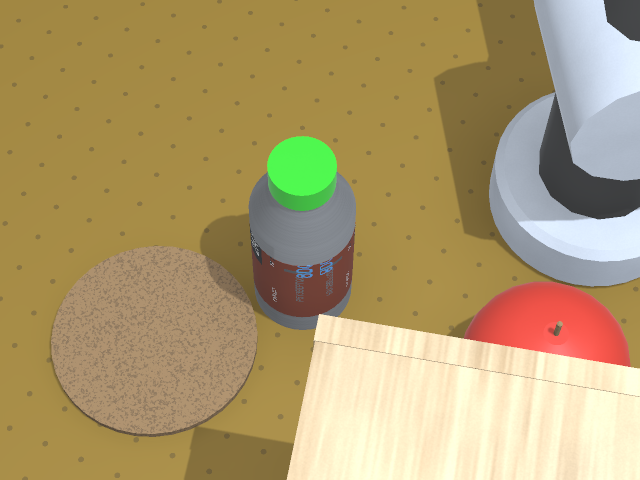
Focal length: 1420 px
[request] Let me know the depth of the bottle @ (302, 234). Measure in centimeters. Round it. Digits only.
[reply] 62
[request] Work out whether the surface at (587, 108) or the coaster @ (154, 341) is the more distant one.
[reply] coaster @ (154, 341)
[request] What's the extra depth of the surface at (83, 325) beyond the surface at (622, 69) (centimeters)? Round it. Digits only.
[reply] 12
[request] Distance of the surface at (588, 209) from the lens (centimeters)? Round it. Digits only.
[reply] 69
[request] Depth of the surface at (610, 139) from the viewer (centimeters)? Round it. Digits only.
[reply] 60
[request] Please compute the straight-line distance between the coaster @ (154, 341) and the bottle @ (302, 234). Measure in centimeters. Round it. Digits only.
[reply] 11
